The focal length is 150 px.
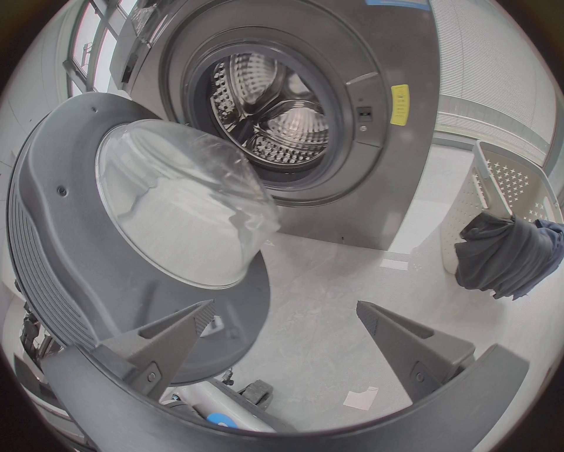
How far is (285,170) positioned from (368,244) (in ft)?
1.176

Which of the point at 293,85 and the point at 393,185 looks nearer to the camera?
the point at 393,185

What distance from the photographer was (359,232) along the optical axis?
1.395 ft

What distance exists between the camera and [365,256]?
0.502 metres

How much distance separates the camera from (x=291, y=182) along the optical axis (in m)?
0.357

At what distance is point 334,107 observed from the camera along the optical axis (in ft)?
0.564

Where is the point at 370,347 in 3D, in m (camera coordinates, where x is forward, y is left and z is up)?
(0.349, -0.270, -0.371)

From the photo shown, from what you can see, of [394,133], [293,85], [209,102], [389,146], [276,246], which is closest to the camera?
[394,133]

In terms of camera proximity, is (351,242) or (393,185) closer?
(393,185)

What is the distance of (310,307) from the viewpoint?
49.0 centimetres

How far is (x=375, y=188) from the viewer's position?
263mm

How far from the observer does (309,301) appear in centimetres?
50.2

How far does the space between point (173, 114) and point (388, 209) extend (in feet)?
1.761

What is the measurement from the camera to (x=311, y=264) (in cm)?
57.0

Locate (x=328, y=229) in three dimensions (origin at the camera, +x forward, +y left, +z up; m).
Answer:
(0.479, -0.150, -0.010)

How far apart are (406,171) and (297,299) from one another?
502 millimetres

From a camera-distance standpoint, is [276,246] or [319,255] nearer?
[319,255]

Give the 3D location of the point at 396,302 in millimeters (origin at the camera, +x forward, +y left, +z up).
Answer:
(385, -364, -242)

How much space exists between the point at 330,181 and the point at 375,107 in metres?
0.168

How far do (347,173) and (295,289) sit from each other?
1.447ft

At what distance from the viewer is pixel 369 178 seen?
0.248 metres

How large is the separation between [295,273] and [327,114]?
52.1 centimetres

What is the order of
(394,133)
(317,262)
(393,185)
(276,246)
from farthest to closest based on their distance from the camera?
(276,246), (317,262), (393,185), (394,133)
